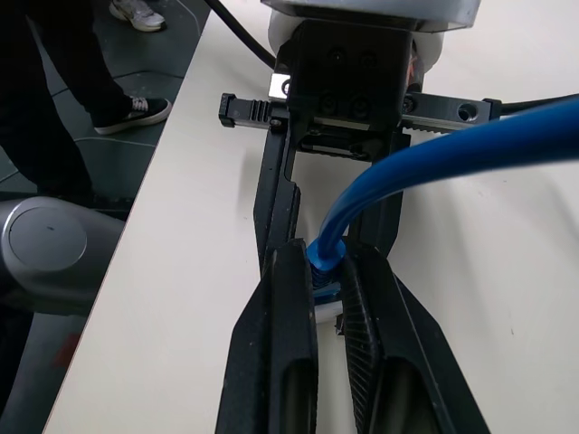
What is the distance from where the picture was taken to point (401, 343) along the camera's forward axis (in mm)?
61

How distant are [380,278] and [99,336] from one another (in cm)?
12.6

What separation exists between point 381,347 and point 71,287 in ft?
0.99

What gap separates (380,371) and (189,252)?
0.12 m

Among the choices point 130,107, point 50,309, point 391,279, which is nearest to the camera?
point 391,279

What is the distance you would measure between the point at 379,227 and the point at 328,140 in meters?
0.04

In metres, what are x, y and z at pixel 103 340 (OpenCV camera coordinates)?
(-0.075, 0.048, 0.145)

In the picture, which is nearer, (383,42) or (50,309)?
(383,42)

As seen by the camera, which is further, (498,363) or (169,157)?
(169,157)

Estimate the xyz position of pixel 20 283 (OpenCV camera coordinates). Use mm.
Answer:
(-201, 46, 266)

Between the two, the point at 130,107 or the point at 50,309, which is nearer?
the point at 50,309

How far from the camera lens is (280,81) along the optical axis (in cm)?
12.0

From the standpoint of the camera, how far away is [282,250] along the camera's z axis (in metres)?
0.08

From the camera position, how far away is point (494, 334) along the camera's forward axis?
146 mm

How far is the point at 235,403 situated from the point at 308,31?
102mm

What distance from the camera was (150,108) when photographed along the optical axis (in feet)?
3.40

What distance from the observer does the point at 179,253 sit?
163 millimetres

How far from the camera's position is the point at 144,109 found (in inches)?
40.53

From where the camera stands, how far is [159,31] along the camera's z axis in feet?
4.15

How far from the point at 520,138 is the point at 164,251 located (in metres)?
0.15

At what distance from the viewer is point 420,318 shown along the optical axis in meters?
0.07

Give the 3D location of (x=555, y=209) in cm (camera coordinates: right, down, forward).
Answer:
(13.3, -0.7, 17.7)

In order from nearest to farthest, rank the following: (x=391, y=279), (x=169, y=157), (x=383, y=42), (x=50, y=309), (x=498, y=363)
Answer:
(x=391, y=279), (x=383, y=42), (x=498, y=363), (x=169, y=157), (x=50, y=309)
